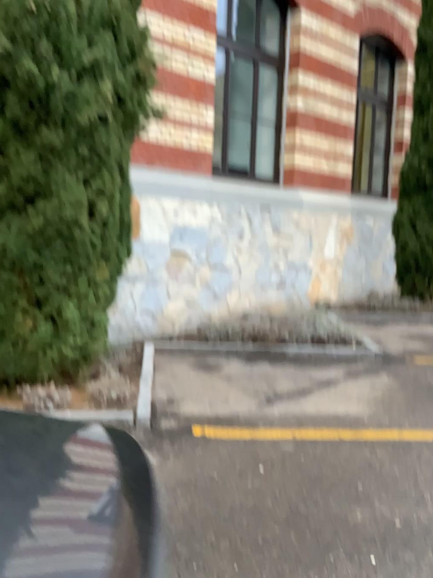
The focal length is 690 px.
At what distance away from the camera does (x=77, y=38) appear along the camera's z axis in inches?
167

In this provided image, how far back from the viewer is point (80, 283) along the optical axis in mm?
4615

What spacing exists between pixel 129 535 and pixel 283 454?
3.18 m

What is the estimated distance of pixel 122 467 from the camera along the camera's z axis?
102 cm

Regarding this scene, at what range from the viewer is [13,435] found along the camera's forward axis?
43.7 inches

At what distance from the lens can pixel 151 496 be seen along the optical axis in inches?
38.0

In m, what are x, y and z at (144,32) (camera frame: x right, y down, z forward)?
(-0.48, -1.74, 4.69)

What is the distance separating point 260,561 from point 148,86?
334 centimetres

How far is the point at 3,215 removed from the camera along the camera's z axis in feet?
14.5

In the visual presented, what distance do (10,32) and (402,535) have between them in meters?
3.51

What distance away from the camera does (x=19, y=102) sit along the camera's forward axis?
4255 mm

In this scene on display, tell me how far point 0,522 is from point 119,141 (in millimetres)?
4039

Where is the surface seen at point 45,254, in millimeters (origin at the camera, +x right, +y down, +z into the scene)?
(-1089, -219, 4429)

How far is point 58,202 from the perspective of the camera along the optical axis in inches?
172

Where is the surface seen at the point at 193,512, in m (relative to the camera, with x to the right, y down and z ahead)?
(-0.10, 1.01, 3.14)

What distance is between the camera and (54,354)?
457 centimetres
